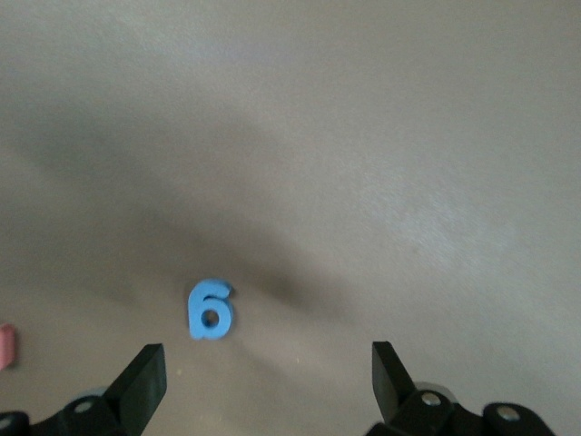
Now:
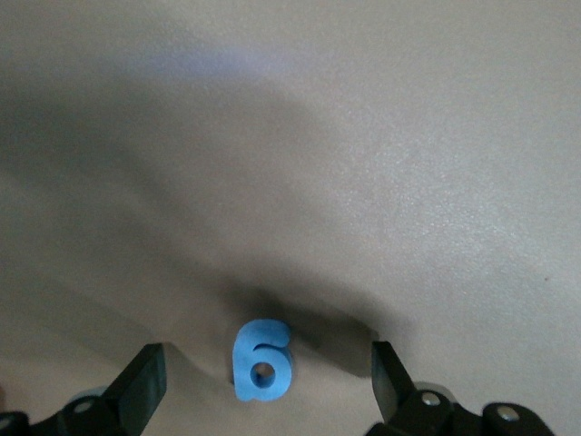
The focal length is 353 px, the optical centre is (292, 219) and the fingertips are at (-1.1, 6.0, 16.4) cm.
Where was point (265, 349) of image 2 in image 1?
[211, 300]
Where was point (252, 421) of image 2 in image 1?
[203, 355]
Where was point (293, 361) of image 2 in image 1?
[233, 309]
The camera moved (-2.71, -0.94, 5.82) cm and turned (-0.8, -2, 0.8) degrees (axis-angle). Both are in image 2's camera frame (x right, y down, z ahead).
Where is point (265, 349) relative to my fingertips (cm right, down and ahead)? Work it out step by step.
Same point in image 1: (211, 300)
Lens distortion: small
Without the rotation = (211, 300) rotated by (0.8, 2, -0.8) degrees = (225, 295)
Shift in y = 295 - 349 = -54 px
Pixels from centre = 295 - 219 = 76 px
Depth = (focal length * move down - pixels from centre * move ahead) / shift = (353 * (-0.94) - 76 * 5.82) / (-54) = (-331.82 - 442.32) / (-54) = -774.14 / (-54) = 14.3 cm
Right of the camera = (x - centre x) * depth / focal length = (265 - 292) * 14.3 / 353 = -1.1 cm
Down from the camera = (y - centre y) * depth / focal length = (349 - 219) * 14.3 / 353 = 5.3 cm
Offset = (right, down, depth) - fingertips = (-1.1, 5.3, 14.3) - (-1.1, 6.0, 16.4) = (0.0, -0.7, -2.1) cm
If I closed now, would that point be between the fingertips? yes
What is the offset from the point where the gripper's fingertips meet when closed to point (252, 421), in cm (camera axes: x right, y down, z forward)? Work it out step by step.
Same point in image 1: (203, 355)
Lens distortion: small
Without the rotation = (203, 355) rotated by (0.8, 2, -0.8) degrees = (218, 349)
Shift in y = 349 - 421 = -72 px
Pixels from centre = 349 - 219 = 130 px
Depth = (focal length * move down - pixels from centre * move ahead) / shift = (353 * (-0.94) - 130 * 5.82) / (-72) = (-331.82 - 756.6) / (-72) = -1088.42 / (-72) = 15.1 cm
Right of the camera = (x - centre x) * depth / focal length = (252 - 292) * 15.1 / 353 = -1.7 cm
Down from the camera = (y - centre y) * depth / focal length = (421 - 219) * 15.1 / 353 = 8.6 cm
Offset = (right, down, depth) - fingertips = (-1.7, 8.6, 15.1) - (-1.1, 6.0, 16.4) = (-0.6, 2.6, -1.3) cm
If I closed now, would that point be between the fingertips? no
